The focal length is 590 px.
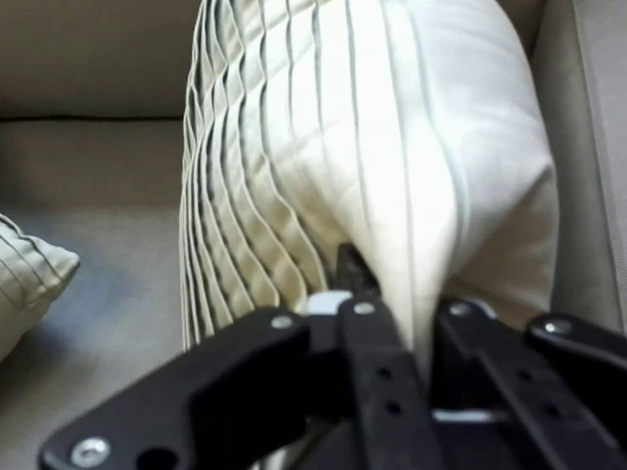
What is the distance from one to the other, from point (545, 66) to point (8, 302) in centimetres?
41.3

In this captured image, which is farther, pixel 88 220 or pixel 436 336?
pixel 88 220

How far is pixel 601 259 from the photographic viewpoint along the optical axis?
0.327 metres

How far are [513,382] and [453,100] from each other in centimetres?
8.7

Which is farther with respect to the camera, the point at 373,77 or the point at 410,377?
the point at 373,77

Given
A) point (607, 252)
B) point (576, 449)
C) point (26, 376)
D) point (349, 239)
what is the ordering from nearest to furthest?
point (576, 449)
point (349, 239)
point (607, 252)
point (26, 376)

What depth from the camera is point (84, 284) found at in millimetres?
486

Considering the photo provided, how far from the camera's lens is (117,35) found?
0.511 metres

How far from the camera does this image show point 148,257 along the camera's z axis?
49.2 cm

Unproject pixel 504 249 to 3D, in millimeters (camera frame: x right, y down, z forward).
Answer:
(50, 4, 160)

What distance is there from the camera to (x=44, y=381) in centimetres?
43.6

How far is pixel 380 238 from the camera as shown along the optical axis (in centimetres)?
14.4

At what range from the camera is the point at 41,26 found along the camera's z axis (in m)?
0.514

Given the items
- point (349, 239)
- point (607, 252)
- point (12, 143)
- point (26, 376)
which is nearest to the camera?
point (349, 239)

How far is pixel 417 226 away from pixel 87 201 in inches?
18.55

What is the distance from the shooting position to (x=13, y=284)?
0.379 m

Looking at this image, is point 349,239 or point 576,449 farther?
point 349,239

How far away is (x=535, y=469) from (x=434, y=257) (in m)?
0.062

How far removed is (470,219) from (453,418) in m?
0.059

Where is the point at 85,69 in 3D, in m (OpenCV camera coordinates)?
(-0.220, -0.160, 0.549)

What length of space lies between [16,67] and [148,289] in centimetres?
28.1

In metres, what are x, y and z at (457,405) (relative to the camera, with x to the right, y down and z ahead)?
(0.028, 0.034, 0.120)

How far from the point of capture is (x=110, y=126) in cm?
60.4
